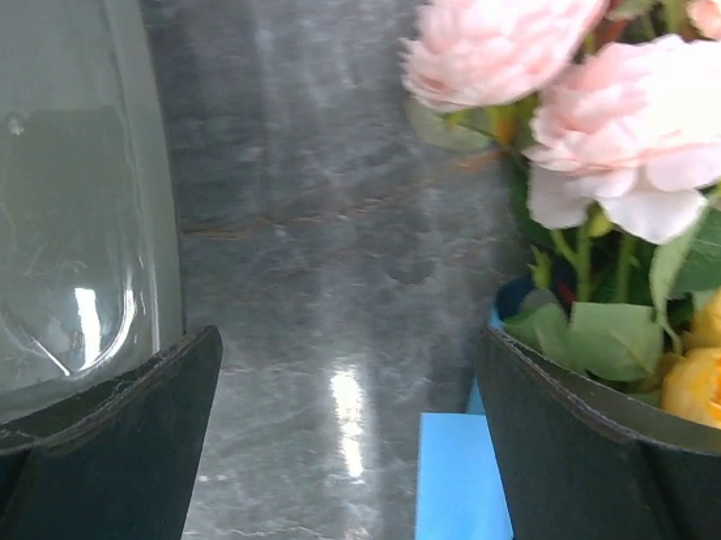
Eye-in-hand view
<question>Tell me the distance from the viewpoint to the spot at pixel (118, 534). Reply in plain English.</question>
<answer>The spot at pixel (118, 534) is at a depth of 0.086 meters.</answer>
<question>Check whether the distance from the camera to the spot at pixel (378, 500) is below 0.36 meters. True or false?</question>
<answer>true</answer>
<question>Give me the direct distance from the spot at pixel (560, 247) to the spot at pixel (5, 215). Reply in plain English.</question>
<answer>The direct distance between the spot at pixel (560, 247) and the spot at pixel (5, 215) works out to 0.215 meters.</answer>
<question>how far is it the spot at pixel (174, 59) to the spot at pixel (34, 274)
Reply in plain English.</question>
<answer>The distance of the spot at pixel (174, 59) from the spot at pixel (34, 274) is about 0.097 meters.</answer>
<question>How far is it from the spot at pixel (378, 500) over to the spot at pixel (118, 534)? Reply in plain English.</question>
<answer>As the crow flies, the spot at pixel (378, 500) to the spot at pixel (118, 534) is 0.152 meters.</answer>
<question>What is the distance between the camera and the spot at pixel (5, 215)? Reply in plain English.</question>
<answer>The range from the camera to the spot at pixel (5, 215) is 0.186 meters.</answer>
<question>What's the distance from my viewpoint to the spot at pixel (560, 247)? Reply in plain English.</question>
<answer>From where the picture was taken, the spot at pixel (560, 247) is about 0.207 meters away.</answer>
